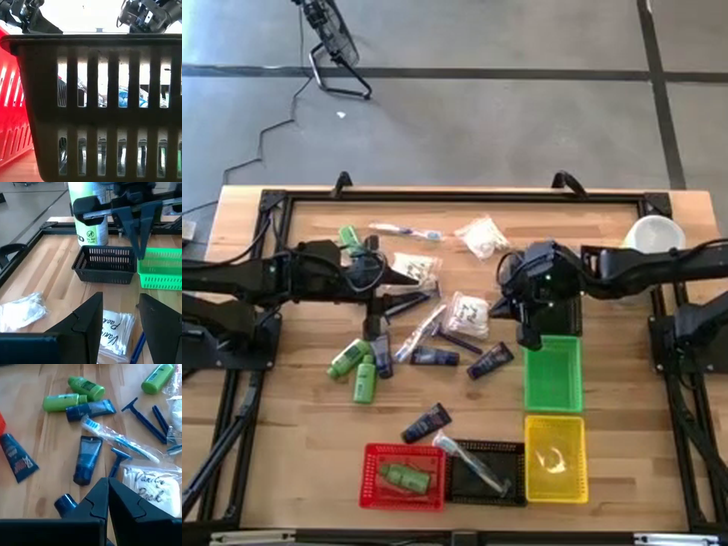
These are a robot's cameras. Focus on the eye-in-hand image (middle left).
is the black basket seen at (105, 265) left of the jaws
yes
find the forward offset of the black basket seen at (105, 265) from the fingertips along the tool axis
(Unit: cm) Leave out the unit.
38.6
